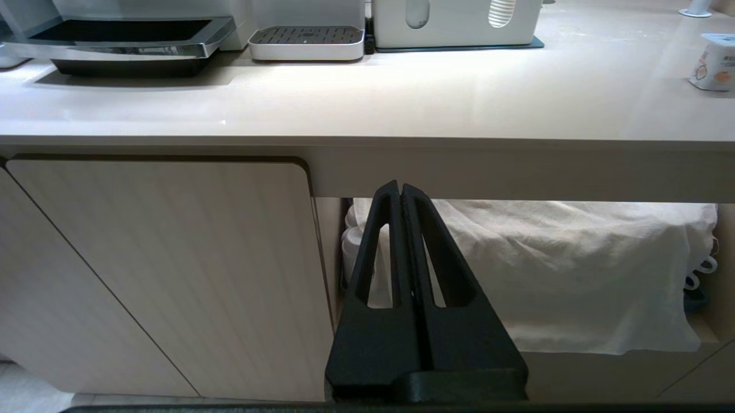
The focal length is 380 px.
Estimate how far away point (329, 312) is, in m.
0.712
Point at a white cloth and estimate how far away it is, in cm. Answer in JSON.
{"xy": [563, 269], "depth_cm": 75.7}
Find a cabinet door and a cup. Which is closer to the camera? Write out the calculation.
Cabinet door: pixel (161, 275), depth ≈ 64.6 cm
Cup: pixel (712, 67), depth ≈ 50.8 cm
Compare the depths: 50.8 < 64.6
Closer to the camera: cup
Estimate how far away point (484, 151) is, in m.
0.452
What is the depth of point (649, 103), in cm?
49.8
